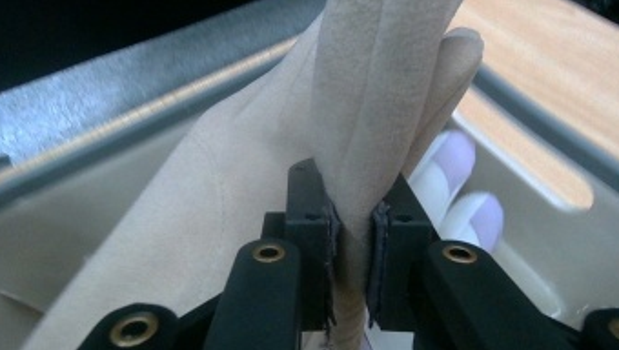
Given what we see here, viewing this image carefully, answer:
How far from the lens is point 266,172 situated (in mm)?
115

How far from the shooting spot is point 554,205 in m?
0.18

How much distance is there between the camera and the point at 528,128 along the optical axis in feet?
0.60

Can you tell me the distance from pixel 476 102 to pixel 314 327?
17.0 centimetres

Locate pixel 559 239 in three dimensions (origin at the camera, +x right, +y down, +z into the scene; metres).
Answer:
(0.121, 0.031, 0.192)

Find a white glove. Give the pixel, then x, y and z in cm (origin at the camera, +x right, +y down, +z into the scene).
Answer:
(456, 154), at (7.1, -1.0, 19.2)

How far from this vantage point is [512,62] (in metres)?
0.32

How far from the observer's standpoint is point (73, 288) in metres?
0.10

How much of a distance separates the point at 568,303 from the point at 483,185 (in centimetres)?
7.3

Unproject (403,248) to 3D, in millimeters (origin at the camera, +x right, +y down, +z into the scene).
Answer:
(18, 14, 75)

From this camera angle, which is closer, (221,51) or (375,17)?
(375,17)

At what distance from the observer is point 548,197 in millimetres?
185

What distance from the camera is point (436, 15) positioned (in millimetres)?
67

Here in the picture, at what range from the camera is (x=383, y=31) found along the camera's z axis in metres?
0.07

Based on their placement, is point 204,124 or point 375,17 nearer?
point 375,17

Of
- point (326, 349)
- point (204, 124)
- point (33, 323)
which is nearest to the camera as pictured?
point (326, 349)

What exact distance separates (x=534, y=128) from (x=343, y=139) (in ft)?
0.45

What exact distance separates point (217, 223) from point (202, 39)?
106.3 centimetres
